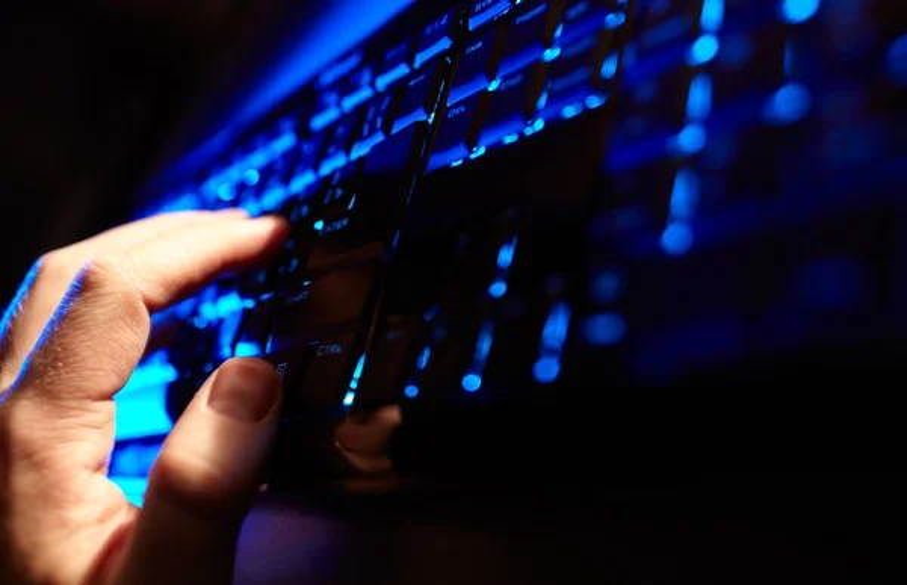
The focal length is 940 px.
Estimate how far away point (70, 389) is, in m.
0.181
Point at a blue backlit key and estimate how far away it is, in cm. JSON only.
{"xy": [581, 76], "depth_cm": 15.4}
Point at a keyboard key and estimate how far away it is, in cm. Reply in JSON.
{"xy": [324, 306], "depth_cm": 18.1}
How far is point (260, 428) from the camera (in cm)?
16.6
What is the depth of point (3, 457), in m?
0.176
